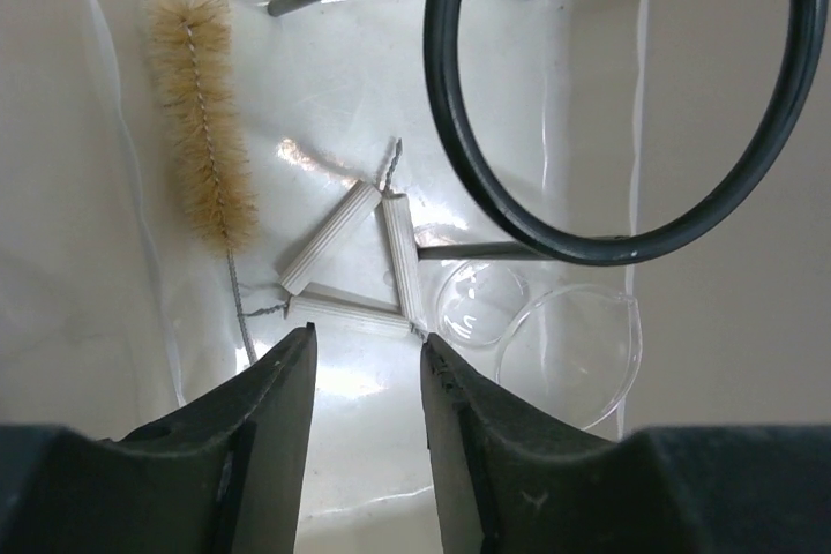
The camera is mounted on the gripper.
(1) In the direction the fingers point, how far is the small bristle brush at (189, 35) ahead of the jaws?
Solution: Approx. 98 mm.
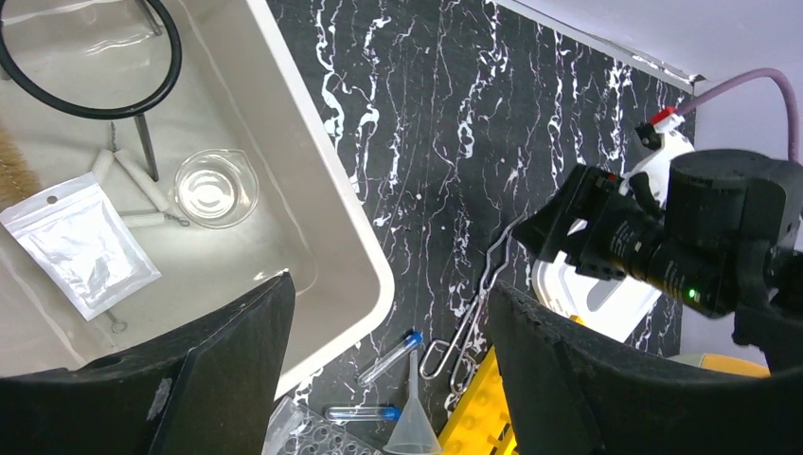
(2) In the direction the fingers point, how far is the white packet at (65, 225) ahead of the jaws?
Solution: Approx. 109 mm.
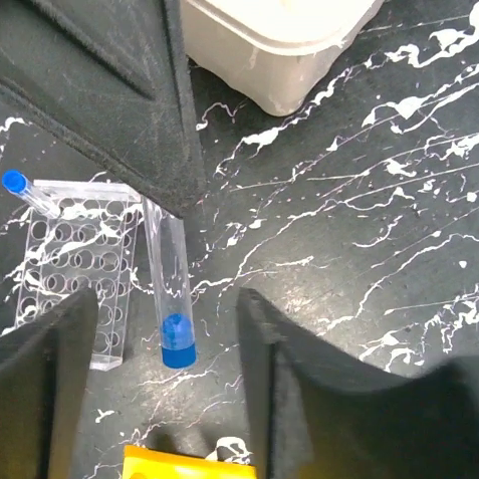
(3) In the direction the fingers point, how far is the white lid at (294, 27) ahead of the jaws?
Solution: Approx. 115 mm.
